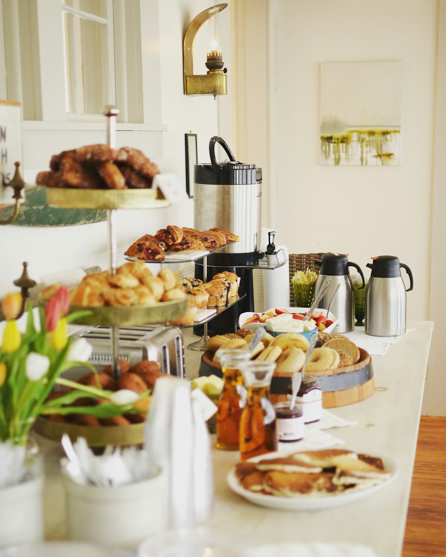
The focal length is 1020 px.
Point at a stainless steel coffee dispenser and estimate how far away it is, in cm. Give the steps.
Pixel: (233, 215)
Endpoints: (220, 138), (235, 327)
Apparent span = √((235 − 220)² + (327 − 138)²) = 190 px
Actual span ≈ 59.6 cm
Depth = focal length × actual span ÷ apparent span = 1020 × 59.6 ÷ 190 = 320.0 cm
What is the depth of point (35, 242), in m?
2.446
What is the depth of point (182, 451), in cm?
171.0
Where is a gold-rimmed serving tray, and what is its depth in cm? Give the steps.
Pixel: (105, 198)
Endpoints: (47, 196), (168, 201)
Apparent span = √((168 − 47)² + (201 − 196)²) = 121 px
Actual span ≈ 22.8 cm
Depth = focal length × actual span ÷ apparent span = 1020 × 22.8 ÷ 121 = 192.2 cm
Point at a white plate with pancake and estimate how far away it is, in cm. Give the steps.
Pixel: (311, 498)
Endpoints: (236, 493), (397, 474)
Apparent span = √((397 − 236)² + (493 − 474)²) = 162 px
Actual span ≈ 28.2 cm
Depth = focal length × actual span ÷ apparent span = 1020 × 28.2 ÷ 162 = 177.6 cm
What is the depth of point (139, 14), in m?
3.074
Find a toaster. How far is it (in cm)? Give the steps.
Pixel: (138, 347)
Endpoints: (76, 335), (183, 350)
Apparent span = √((183 − 76)² + (350 − 335)²) = 108 px
Actual span ≈ 23.8 cm
Depth = focal length × actual span ÷ apparent span = 1020 × 23.8 ÷ 108 = 224.8 cm
